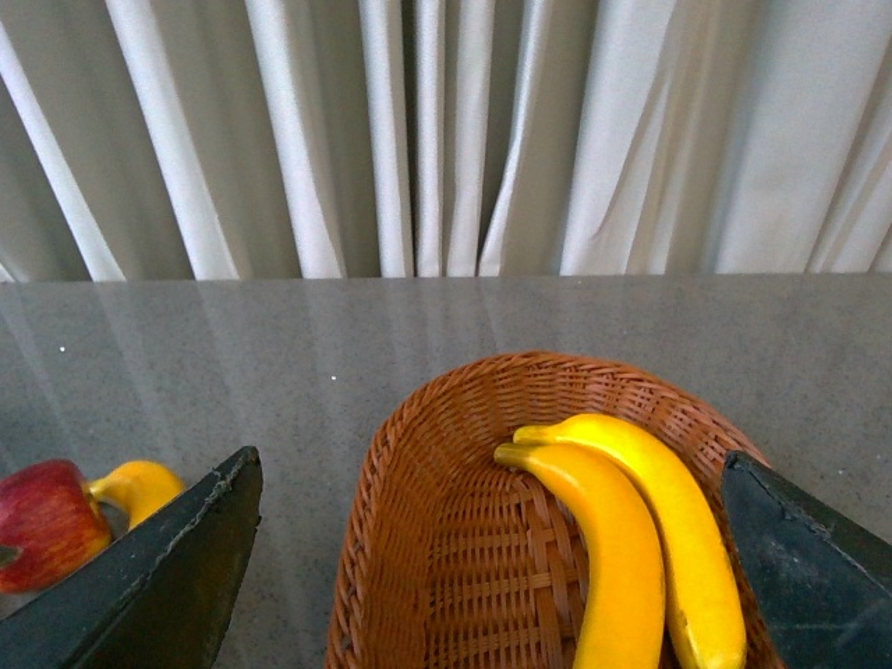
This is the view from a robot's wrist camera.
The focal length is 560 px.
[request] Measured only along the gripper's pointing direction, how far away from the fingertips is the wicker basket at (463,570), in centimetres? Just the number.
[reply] 13.9
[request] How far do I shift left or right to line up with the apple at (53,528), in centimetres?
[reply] left: 23.0
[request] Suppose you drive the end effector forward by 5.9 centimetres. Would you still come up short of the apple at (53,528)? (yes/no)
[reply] Yes.
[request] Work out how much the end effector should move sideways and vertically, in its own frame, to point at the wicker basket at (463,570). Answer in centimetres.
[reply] right: 0.2, down: 21.1
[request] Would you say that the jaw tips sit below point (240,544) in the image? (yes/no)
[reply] No.
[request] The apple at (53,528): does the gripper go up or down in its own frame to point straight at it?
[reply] down
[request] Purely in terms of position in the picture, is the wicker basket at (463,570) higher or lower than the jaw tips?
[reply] Lower.
